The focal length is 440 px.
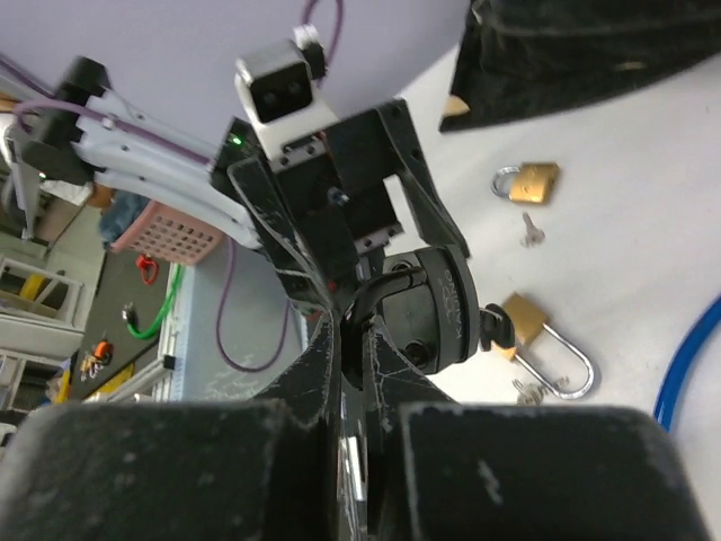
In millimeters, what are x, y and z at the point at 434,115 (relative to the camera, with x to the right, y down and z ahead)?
(110, -233, 654)

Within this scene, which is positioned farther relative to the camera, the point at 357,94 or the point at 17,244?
the point at 17,244

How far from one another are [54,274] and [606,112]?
4928 millimetres

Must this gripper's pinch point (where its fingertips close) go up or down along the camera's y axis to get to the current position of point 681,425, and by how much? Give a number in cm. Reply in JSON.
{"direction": "down", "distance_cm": 10.0}

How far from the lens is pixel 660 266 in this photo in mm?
380

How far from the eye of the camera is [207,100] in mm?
762

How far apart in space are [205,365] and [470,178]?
58.2cm

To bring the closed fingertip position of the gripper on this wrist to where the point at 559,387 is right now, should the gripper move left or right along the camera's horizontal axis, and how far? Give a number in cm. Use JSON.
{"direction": "right", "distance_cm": 18.4}

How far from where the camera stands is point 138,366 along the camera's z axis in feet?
3.471

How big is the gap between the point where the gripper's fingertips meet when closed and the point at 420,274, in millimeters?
46

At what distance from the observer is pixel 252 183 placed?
28.0cm

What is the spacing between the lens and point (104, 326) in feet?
4.336

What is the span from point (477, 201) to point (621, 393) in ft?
0.889

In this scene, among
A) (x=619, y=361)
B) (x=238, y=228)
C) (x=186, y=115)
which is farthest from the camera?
(x=186, y=115)

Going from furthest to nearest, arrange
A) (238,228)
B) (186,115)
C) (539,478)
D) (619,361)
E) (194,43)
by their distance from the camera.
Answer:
(186,115) > (194,43) > (238,228) > (619,361) > (539,478)

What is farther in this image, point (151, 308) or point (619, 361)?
point (151, 308)

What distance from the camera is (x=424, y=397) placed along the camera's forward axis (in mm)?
80

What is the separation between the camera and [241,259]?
2.883ft

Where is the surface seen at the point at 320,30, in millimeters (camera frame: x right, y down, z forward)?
(-63, -382, 692)

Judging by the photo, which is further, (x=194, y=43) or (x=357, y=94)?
(x=357, y=94)

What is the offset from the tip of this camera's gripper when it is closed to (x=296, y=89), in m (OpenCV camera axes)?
(-0.040, -0.138, 0.142)

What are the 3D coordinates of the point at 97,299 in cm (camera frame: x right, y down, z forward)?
(-88.4, 9.2, 146.7)

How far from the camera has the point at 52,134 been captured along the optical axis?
0.379 metres

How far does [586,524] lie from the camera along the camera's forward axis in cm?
3.0

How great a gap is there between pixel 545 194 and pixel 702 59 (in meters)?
0.182

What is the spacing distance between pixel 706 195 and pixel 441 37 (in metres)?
0.503

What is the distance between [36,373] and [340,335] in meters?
4.072
